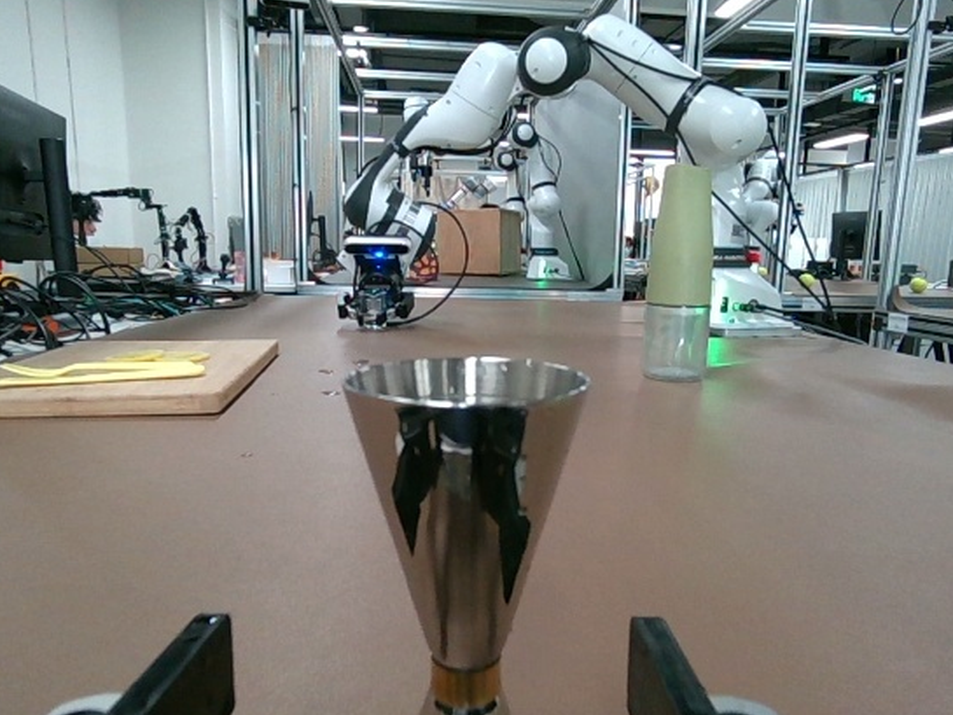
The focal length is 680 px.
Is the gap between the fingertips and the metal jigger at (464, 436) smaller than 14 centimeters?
Yes
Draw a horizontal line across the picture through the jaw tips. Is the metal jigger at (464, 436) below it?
No
